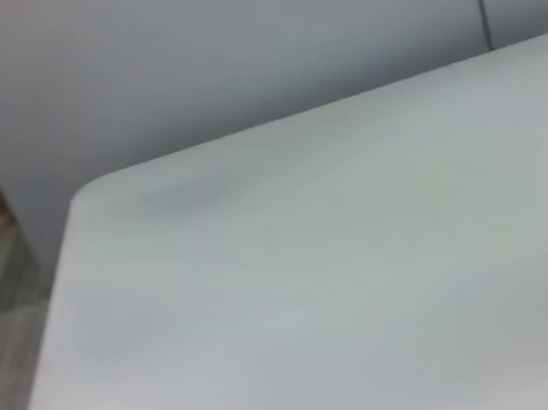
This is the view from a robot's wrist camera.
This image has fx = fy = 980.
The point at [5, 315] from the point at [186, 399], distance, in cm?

175.7

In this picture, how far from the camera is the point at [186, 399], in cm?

46.7

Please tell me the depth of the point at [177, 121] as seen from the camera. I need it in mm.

738

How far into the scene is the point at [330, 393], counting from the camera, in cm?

43.9

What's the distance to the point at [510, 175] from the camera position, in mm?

549

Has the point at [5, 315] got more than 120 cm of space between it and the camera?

Yes

